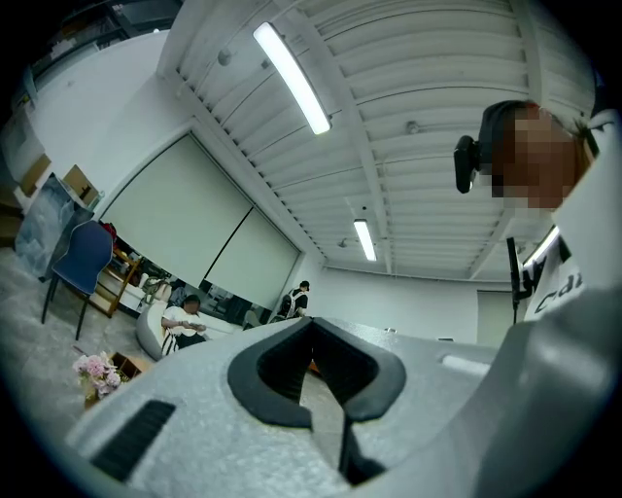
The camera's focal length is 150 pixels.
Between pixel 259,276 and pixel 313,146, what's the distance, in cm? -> ~256.5 cm.
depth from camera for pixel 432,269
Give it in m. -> ~2.886 m.
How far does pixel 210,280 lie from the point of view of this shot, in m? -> ~2.125 m.
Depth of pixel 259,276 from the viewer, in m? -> ~2.932 m.
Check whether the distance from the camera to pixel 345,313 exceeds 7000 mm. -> No.
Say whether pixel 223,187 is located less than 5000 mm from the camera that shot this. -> Yes.
